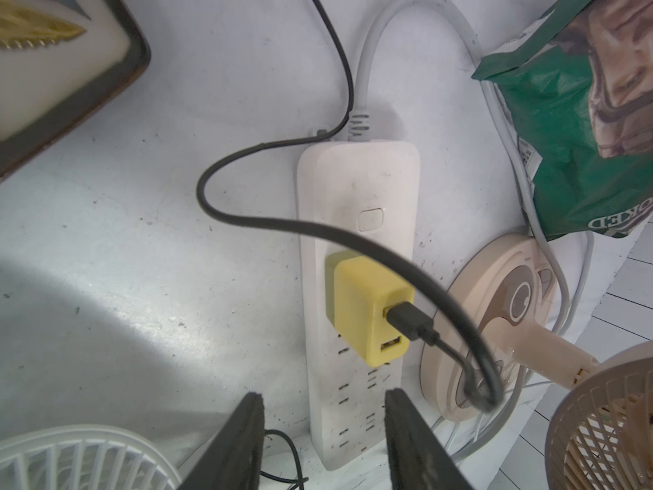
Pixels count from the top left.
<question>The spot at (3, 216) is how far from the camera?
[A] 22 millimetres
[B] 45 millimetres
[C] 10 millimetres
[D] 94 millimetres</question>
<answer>D</answer>
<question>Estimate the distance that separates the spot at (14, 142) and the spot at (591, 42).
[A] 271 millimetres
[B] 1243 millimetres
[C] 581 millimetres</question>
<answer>A</answer>
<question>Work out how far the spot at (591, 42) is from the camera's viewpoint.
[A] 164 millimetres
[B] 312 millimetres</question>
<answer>A</answer>
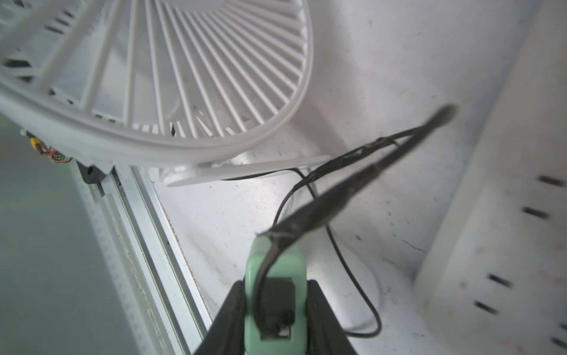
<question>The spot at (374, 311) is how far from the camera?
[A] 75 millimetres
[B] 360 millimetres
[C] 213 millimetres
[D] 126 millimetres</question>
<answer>D</answer>
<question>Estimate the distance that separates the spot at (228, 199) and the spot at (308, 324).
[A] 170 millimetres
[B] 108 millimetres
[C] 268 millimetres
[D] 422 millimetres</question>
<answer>B</answer>
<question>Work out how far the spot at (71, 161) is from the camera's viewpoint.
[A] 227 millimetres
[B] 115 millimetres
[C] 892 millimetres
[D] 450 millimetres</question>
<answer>A</answer>
